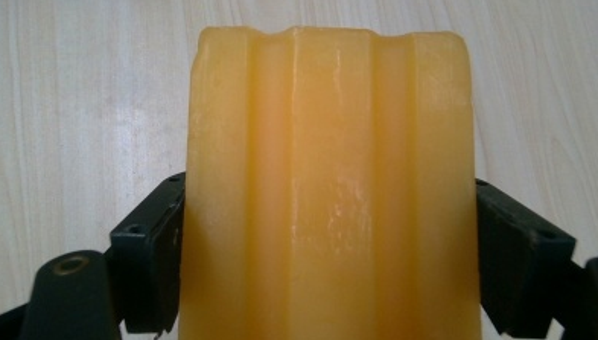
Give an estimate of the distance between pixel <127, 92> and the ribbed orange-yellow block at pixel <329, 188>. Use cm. 18.4
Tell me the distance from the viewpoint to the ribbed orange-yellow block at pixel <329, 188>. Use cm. 7.4
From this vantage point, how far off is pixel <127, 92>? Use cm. 20.6
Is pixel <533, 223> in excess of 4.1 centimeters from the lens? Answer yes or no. yes
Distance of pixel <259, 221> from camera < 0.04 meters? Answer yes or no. no
